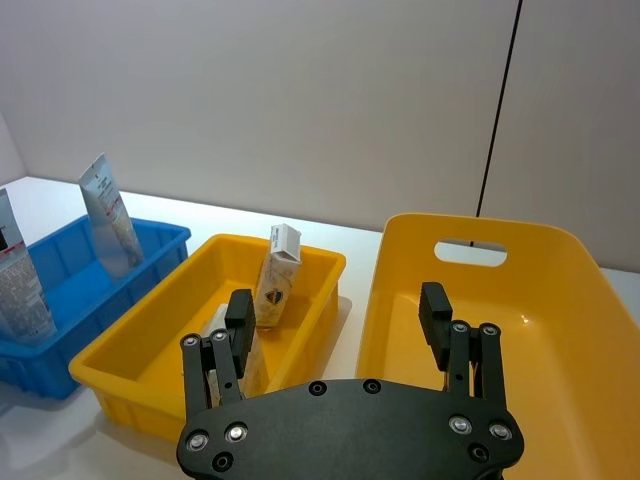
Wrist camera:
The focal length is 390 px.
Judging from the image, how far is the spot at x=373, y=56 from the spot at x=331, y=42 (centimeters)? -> 6.2 centimeters
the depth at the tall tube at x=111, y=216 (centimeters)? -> 44.6 centimeters
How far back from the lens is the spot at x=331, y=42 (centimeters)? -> 54.2 centimeters
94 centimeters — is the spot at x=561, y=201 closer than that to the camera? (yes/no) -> yes
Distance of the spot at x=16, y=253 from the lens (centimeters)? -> 36.7 centimeters
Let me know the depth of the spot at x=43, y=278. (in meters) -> 0.509 meters
